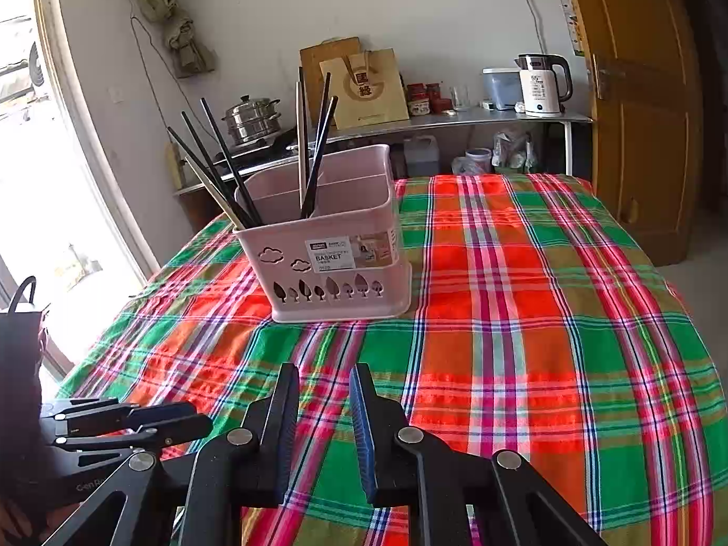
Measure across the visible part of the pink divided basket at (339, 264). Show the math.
Physical size ≈ 14.1 cm
Edges: (247, 256), (400, 228)
Size in the image = √((400 − 247)² + (256 − 228)²) = 156 px
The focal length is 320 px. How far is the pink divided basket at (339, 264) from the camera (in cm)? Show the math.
Depth = focal length × physical size / size in the image = 320 × 14.1 / 156 = 28.9 cm
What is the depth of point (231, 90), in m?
1.474
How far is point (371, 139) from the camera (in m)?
1.359
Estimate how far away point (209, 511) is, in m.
0.051
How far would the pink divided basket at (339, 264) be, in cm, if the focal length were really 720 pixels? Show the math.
Depth = focal length × physical size / size in the image = 720 × 14.1 / 156 = 65.1 cm
